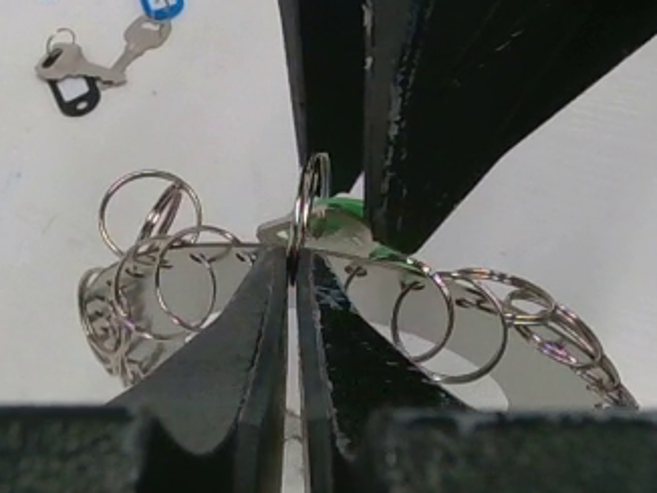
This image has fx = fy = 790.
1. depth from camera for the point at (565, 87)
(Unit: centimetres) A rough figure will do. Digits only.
15
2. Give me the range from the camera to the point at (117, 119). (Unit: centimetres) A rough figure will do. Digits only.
38
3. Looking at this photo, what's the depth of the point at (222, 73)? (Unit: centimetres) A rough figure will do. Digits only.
39
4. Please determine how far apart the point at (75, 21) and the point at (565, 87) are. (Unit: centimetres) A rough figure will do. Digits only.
34
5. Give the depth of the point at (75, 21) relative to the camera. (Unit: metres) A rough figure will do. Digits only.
0.42
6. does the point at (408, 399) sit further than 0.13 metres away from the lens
nope
